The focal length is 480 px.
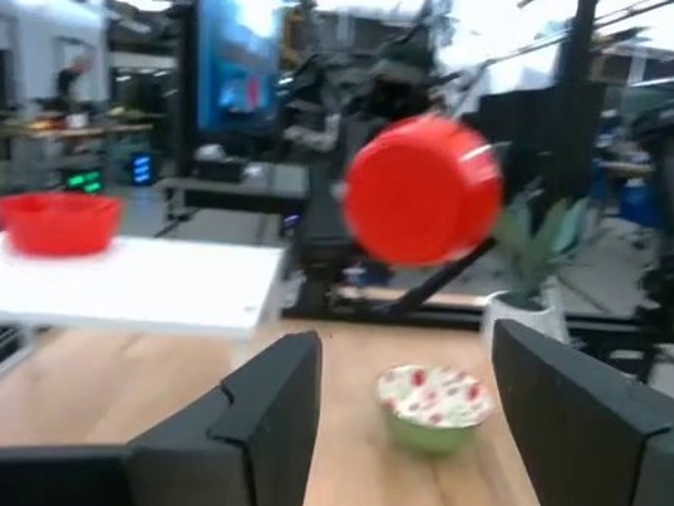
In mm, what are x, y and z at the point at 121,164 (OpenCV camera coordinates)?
(-2175, -894, 4945)

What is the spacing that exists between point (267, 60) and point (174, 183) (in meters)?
0.530

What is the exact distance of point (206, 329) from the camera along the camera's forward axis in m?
0.370

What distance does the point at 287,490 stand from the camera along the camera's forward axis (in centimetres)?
7.8

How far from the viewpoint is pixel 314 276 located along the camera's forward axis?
77.8cm

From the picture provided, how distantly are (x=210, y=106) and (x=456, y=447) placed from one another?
3.022ft

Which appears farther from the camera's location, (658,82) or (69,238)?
(658,82)

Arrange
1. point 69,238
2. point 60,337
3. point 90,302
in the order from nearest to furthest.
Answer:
point 90,302
point 69,238
point 60,337

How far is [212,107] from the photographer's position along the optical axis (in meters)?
1.109

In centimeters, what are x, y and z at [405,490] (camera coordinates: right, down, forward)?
(6.1, 21.1, 42.3)

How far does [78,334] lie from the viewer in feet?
2.174

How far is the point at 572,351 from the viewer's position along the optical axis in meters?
0.084

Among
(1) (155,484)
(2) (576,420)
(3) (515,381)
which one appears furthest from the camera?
(3) (515,381)

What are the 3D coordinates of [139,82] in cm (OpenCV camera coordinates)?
(-201.0, -173.4, 497.0)

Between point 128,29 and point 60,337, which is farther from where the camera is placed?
point 128,29

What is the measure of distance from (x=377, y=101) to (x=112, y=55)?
5246mm

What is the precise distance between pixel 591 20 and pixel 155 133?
16.594 ft

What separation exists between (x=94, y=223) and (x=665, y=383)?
2867 mm

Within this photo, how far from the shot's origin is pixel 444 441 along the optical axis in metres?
0.437

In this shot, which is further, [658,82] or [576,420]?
[658,82]

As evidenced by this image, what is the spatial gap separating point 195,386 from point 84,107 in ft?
15.972

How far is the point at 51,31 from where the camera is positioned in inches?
180.43

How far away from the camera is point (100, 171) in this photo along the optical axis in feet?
15.216
